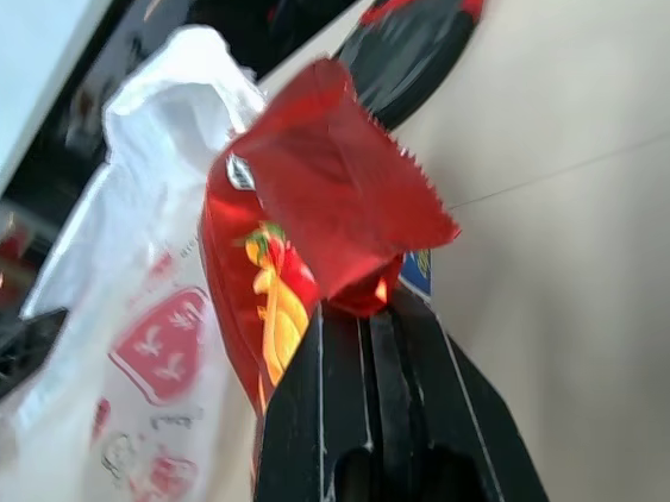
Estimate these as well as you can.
nearest pick (point 162,138, the red snack packet at pixel 321,198):
The red snack packet at pixel 321,198
point 219,292 distance from lens:
153 mm
point 143,491 depth from viewpoint:
242 mm
viewer distance to point 138,174:
260 mm
point 506,415 distance from viewpoint:
63 mm
depth reading for point 280,420:
60 mm
camera depth of point 287,303:
120 mm
